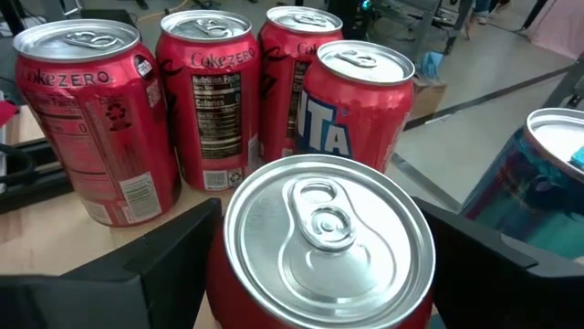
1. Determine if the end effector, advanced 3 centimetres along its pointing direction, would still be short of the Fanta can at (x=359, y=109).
yes
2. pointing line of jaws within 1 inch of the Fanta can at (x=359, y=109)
no
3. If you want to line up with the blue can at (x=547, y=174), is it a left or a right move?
right
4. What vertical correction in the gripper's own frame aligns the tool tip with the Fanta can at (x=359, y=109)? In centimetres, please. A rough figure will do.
3 centimetres up
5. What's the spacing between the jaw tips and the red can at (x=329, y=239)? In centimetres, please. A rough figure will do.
4 centimetres
